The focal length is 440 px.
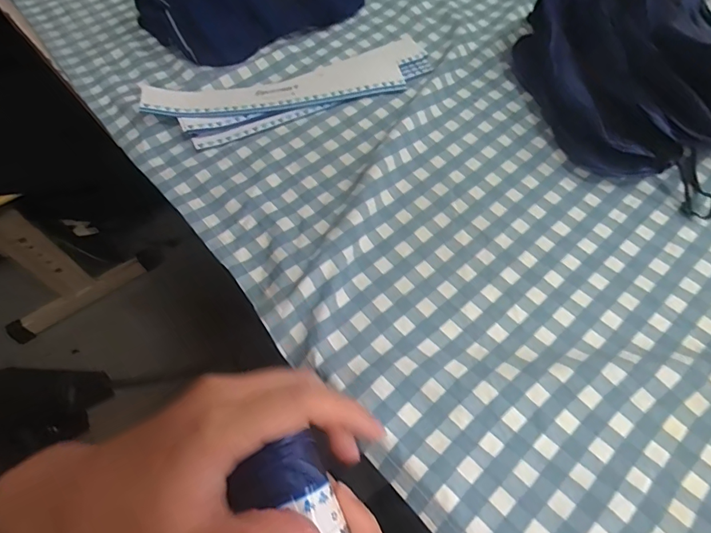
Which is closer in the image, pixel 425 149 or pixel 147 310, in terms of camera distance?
pixel 425 149

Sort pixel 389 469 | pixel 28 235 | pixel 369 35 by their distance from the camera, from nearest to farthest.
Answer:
pixel 389 469
pixel 369 35
pixel 28 235

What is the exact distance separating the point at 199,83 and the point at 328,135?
13.1 cm

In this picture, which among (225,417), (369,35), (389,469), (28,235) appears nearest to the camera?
(225,417)

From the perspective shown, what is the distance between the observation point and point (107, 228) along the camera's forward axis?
1.142m

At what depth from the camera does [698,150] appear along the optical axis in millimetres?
329

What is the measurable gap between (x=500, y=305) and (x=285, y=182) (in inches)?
6.93

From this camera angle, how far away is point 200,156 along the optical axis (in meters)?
0.350

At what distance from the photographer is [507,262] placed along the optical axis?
28.7 centimetres

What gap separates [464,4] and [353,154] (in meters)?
0.238

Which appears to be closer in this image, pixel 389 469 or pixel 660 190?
pixel 389 469

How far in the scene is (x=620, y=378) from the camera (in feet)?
0.769

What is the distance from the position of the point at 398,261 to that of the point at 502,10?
1.044 ft

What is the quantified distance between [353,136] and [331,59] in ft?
0.353

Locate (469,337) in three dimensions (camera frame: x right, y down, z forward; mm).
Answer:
(67, 42, 260)

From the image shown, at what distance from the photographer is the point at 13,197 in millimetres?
855

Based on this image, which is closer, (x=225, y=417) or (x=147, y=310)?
(x=225, y=417)

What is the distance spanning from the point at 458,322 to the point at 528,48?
0.265 m

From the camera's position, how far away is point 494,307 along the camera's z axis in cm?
27.1

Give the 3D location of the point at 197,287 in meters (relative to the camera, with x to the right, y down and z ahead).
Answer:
(-0.487, 0.066, 1.385)

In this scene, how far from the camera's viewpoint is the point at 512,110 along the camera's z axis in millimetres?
365

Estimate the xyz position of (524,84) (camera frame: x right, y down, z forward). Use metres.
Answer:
(0.146, -0.157, 0.380)

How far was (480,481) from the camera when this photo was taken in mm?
219
